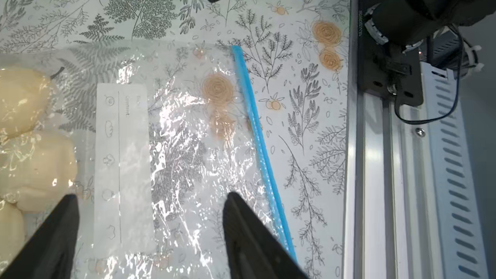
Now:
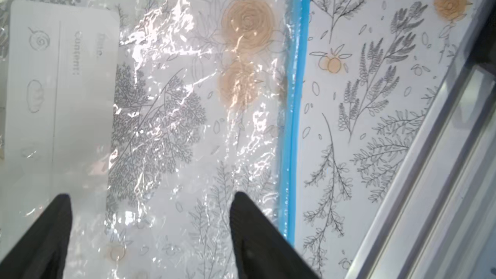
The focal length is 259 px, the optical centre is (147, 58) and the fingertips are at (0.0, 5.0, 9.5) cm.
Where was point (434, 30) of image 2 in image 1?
[328, 76]
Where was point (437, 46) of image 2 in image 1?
[334, 85]
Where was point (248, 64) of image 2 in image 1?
[223, 112]
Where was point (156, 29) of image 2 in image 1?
[166, 100]
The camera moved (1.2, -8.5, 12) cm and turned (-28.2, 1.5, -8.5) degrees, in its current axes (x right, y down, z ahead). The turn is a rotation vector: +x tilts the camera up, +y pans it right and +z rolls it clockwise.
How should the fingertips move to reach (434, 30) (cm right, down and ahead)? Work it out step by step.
Same point in image 1: (328, 76)
Lens distortion: small
Corrected for the turn = (328, 76) rotated by (28.2, -1.5, 8.5) degrees = (334, -28)
Parallax in x = 334 − 434 = -100 px
Pixels from centre = 334 − 147 = 187 px
Depth = (focal length × move right − pixels from centre × move ahead) / parallax = (259 × 1.2 − 187 × 12) / (-100) = (310.8 − 2244) / (-100) = -1933.2 / (-100) = 19.3 cm
Right of the camera = (x − centre x) × depth / focal length = (434 − 147) × 19.3 / 259 = 21.4 cm
Down from the camera = (y − centre y) × depth / focal length = (30 − 58) × 19.3 / 259 = -2.1 cm
From the fingertips = (right, down, depth) − fingertips = (21.4, -2.1, 19.3) − (0.0, 5.0, 9.5) = (21.4, -7.1, 9.8) cm
Between the fingers? no
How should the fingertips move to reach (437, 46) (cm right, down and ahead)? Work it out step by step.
Same point in image 1: (334, 85)
Lens distortion: small
Corrected for the turn = (334, 85) rotated by (28.2, -1.5, 8.5) degrees = (336, -18)
Parallax in x = 336 − 437 = -101 px
Pixels from centre = 336 − 147 = 189 px
Depth = (focal length × move right − pixels from centre × move ahead) / parallax = (259 × 1.2 − 189 × 12) / (-101) = (310.8 − 2268) / (-101) = -1957.2 / (-101) = 19.4 cm
Right of the camera ≈ 21.9 cm
Down from the camera ≈ -0.9 cm
From the fingertips = (right, down, depth) − fingertips = (21.9, -0.9, 19.4) − (0.0, 5.0, 9.5) = (21.9, -5.9, 9.9) cm
Between the fingers? no
